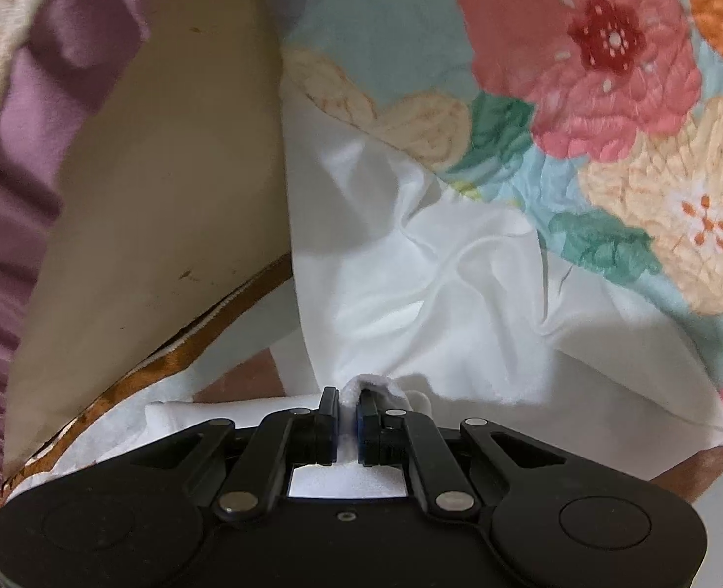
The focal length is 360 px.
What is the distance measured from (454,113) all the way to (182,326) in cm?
22.2

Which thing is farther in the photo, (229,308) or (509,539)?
(229,308)

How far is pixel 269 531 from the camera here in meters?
0.049

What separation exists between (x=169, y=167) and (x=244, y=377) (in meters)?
0.129

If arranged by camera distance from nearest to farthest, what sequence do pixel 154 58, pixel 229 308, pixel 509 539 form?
1. pixel 509 539
2. pixel 154 58
3. pixel 229 308

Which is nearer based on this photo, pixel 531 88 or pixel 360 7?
pixel 360 7

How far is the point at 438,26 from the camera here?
0.376 ft

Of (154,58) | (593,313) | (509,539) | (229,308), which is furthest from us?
(229,308)

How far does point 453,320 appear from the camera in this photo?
0.556 ft

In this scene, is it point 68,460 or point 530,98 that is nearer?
point 530,98

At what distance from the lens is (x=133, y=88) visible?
10.2cm

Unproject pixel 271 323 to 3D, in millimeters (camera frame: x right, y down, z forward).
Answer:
(-55, 18, 221)

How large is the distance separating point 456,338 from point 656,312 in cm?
10.0

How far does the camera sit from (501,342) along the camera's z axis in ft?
0.521

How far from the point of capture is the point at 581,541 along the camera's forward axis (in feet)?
0.134

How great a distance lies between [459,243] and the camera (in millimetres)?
174

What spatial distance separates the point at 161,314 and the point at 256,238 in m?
0.086

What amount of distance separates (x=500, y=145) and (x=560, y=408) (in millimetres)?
131

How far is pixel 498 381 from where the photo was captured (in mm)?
154

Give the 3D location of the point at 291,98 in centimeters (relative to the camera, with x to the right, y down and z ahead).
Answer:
(-3.1, -8.8, 14.6)

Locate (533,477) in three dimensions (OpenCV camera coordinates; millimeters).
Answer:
(34, 35, 60)

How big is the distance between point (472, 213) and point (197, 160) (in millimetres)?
138

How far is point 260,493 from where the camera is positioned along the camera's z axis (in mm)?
57
